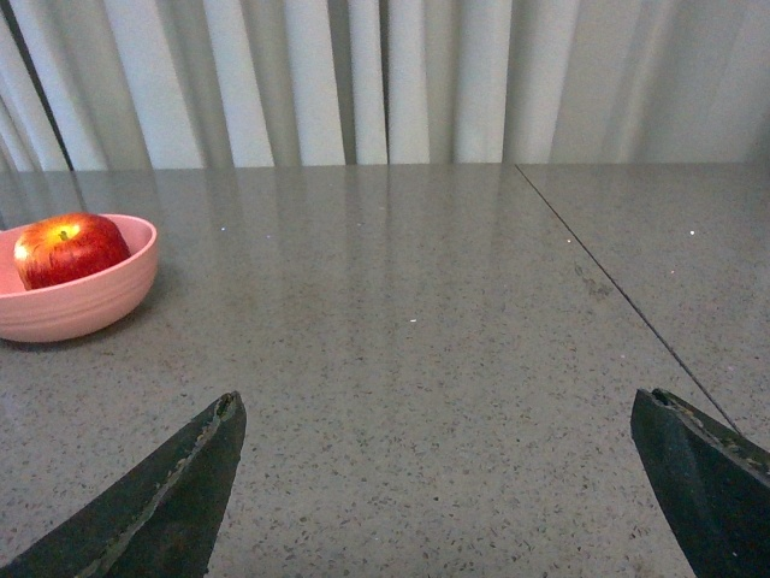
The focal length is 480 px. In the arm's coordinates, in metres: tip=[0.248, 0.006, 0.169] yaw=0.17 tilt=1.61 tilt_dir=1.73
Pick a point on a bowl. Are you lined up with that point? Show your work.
Bowl: at (78, 302)
Spot straight below the gripper: below the picture
Offset right in the picture ~ -0.193 m
Offset up in the picture ~ 0.171 m
Picture right, in the arm's axes = (cos(yaw), sin(yaw)) = (cos(0.17), sin(0.17)) = (0.986, 0.169)
Picture up, in the arm's axes = (-sin(yaw), cos(yaw)) = (-0.169, 0.986)
Move = offset right * picture right + offset up * picture up = -0.193 * (0.986, 0.169) + 0.171 * (-0.169, 0.986) = (-0.219, 0.136) m
Goal = tip + move = (0.248, 0.006) + (-0.219, 0.136) = (0.029, 0.142) m
Length of the move = sqrt((-0.219)**2 + 0.136**2) = 0.258 m
Lined up (within 0.02 m)? 0.258 >= 0.02, so no
